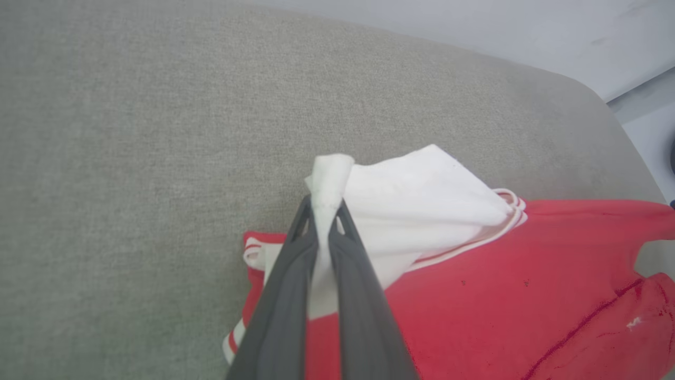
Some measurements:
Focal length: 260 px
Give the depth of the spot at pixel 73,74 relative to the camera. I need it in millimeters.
172 millimeters.

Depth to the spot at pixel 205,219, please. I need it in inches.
6.2 inches.

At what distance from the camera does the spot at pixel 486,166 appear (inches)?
10.3 inches.

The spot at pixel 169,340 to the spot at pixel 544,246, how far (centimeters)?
30.6 centimeters.

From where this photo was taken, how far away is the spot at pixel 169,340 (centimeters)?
13.0 centimeters.

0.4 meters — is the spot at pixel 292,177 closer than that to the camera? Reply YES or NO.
YES.

